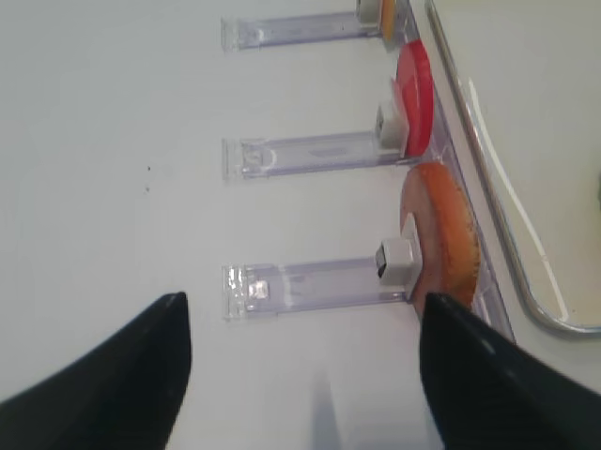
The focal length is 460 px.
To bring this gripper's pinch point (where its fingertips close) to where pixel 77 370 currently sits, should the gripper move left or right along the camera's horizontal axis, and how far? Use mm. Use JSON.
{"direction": "left", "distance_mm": 40}

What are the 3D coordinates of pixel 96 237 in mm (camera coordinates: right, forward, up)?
(-157, 353, -26)

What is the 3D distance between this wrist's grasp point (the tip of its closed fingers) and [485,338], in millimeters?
46

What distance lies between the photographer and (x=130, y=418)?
8.6 cm

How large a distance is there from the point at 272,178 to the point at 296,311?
0.112m

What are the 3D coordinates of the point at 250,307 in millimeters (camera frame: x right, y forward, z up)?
(-36, 321, -72)

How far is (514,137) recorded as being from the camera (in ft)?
1.259

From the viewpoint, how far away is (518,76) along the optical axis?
41.6cm

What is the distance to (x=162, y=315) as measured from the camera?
0.102 metres

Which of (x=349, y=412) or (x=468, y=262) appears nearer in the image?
(x=468, y=262)

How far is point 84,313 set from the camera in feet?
1.060

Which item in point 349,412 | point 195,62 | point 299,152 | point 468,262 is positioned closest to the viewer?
point 468,262

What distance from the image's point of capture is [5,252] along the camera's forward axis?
1.149 ft

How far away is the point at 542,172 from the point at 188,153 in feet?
0.942

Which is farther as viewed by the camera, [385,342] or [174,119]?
[174,119]

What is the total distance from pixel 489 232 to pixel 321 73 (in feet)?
0.678

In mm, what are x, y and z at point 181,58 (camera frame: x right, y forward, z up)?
(-116, 448, 141)

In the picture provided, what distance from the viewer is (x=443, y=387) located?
0.104 m

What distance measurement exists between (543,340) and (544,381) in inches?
10.31

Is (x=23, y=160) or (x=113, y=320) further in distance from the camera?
(x=23, y=160)

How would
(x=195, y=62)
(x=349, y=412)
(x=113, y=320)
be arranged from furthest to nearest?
1. (x=195, y=62)
2. (x=113, y=320)
3. (x=349, y=412)

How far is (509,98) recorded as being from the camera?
1.327 feet

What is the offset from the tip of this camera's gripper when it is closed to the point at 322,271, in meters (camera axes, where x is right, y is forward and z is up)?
(0.014, 0.211, -0.021)

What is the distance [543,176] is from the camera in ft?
1.191

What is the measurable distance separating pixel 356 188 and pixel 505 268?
4.83 inches

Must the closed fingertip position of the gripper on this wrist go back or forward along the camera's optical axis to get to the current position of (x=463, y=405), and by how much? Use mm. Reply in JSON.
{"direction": "back", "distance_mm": 27}

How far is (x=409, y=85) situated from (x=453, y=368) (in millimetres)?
272
